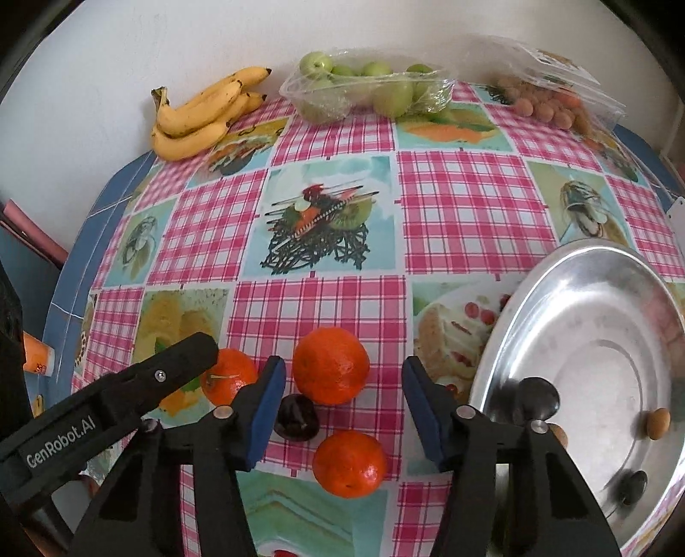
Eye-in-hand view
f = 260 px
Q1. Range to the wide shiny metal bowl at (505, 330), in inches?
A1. 4.1 inches

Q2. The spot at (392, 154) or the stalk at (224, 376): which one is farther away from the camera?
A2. the spot at (392, 154)

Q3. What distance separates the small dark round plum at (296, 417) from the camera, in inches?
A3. 4.8 inches

